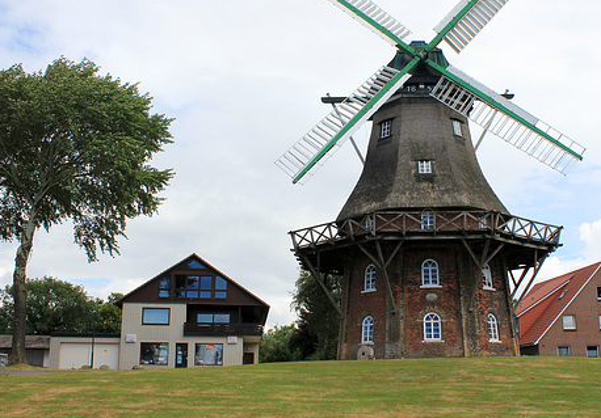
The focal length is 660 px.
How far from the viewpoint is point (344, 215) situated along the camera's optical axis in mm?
30740

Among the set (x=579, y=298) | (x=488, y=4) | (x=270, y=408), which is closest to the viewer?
(x=270, y=408)

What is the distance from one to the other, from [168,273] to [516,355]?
2381 centimetres

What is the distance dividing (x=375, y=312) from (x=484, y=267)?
5253 millimetres

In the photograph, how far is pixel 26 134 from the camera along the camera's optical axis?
32.1 meters

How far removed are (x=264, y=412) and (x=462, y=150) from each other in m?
18.9

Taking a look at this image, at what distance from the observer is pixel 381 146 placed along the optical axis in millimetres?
31763

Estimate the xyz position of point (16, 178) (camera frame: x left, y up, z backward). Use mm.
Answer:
(13333, 1443, -32009)

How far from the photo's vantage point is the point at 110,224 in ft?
115

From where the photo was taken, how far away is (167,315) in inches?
1729

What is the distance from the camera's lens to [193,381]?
20.5 meters

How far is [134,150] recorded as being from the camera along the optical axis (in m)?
31.8

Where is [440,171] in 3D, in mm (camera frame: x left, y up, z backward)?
(-6294, 1712, -29556)

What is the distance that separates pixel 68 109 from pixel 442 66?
17.4 m

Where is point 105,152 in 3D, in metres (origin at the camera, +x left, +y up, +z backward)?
(8.95, 2.62, -31.06)

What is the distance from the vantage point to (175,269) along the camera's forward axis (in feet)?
145

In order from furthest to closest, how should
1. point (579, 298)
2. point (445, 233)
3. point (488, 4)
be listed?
1. point (579, 298)
2. point (488, 4)
3. point (445, 233)

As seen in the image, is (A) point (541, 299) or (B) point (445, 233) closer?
(B) point (445, 233)

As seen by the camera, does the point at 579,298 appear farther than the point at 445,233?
Yes

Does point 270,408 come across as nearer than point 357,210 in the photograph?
Yes

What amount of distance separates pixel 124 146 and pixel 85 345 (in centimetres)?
1802

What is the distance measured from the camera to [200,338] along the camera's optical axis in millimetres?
43506

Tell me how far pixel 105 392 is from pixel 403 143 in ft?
57.1
